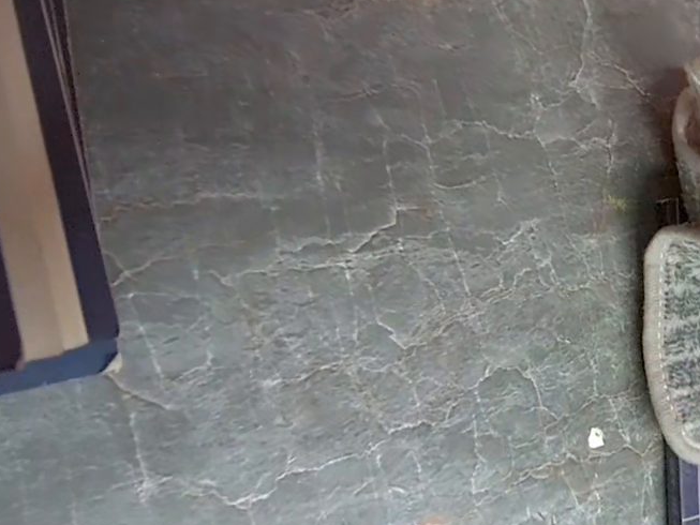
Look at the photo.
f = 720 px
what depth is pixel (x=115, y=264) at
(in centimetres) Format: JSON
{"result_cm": 21.9}
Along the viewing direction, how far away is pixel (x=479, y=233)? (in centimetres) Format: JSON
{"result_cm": 24.4}
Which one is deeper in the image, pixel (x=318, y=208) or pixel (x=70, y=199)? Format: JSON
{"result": "pixel (x=318, y=208)"}
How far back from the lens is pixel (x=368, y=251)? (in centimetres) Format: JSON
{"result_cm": 23.5}
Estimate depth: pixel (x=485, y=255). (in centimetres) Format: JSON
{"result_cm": 24.4}
